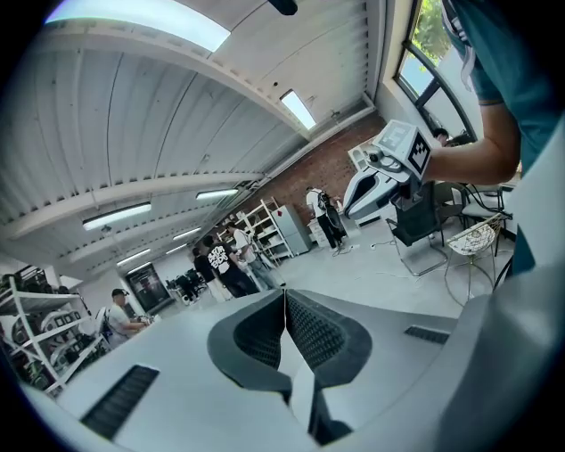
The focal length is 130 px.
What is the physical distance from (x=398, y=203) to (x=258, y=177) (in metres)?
5.85

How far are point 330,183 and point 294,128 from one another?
8.009ft

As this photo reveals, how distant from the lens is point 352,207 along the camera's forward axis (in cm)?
26.8

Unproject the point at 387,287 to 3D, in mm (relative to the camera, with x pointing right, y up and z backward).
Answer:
(1640, -977, -1693)

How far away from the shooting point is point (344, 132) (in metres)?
3.99

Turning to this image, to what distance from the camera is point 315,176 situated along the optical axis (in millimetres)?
4996

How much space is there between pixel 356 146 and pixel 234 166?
408.3 cm

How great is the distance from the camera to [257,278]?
11.371 feet

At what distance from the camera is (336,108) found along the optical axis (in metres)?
3.23

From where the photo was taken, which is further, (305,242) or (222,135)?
(305,242)

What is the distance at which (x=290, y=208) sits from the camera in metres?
5.43

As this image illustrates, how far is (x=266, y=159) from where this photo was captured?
15.463ft

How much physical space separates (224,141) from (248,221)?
3670 mm

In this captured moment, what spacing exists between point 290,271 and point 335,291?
217.4 centimetres

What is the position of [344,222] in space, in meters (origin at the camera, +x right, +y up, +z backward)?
(2.136, 0.120, -4.393)

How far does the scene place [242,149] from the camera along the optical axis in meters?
3.43

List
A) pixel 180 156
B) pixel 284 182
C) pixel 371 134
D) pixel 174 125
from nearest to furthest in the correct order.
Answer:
pixel 174 125, pixel 180 156, pixel 371 134, pixel 284 182

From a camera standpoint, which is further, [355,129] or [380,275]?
[355,129]

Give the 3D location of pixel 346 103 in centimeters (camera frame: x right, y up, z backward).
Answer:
(200.8, 387.8, -312.3)

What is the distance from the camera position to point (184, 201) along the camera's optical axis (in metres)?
4.30

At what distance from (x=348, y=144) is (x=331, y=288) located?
4664 mm

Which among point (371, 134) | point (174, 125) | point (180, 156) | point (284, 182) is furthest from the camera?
point (284, 182)

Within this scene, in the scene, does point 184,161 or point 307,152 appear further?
point 307,152
